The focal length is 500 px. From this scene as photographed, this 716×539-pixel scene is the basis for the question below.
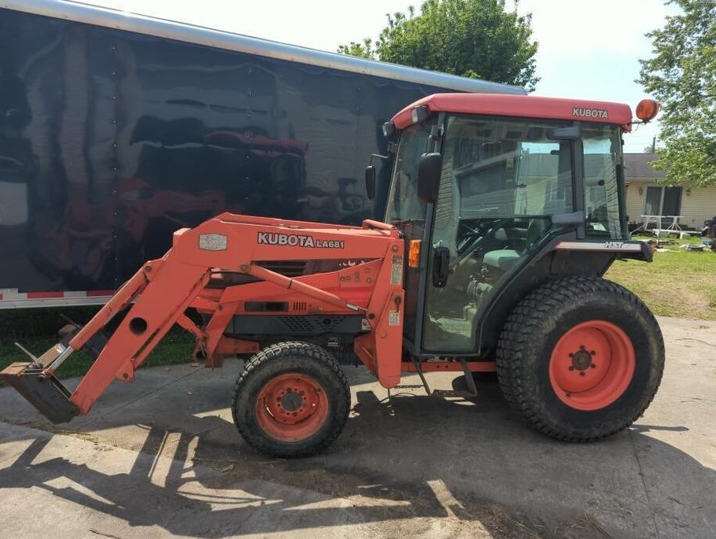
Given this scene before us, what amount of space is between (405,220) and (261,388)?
1.68 m

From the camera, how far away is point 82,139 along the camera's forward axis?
15.5ft

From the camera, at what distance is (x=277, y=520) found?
2680mm

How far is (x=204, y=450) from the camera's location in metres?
3.44

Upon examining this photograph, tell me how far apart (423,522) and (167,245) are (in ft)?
12.3

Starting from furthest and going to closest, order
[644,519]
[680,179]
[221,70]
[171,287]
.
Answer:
[680,179]
[221,70]
[171,287]
[644,519]

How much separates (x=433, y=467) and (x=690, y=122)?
2084 centimetres

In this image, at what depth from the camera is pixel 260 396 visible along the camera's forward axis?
3.23 meters

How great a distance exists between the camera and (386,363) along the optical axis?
3559mm

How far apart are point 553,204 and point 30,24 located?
186 inches

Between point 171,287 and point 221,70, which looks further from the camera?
point 221,70

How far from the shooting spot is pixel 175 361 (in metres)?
5.34

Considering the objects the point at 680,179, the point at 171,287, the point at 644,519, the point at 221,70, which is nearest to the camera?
the point at 644,519

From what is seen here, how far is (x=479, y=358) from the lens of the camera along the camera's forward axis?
3.87 m

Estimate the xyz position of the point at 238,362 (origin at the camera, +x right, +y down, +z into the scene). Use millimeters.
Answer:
(-1355, 1050, 5566)

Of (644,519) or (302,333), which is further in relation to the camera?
(302,333)

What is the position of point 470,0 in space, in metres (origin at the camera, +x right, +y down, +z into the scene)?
(3.69, -8.85, 16.67)

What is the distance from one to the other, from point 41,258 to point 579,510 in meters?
4.84

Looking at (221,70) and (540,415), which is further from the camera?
(221,70)

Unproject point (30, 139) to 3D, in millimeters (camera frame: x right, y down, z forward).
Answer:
(-2995, -1185, 4522)

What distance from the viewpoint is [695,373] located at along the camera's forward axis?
17.3ft

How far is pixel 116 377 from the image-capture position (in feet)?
10.6

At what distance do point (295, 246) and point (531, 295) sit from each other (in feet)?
5.64
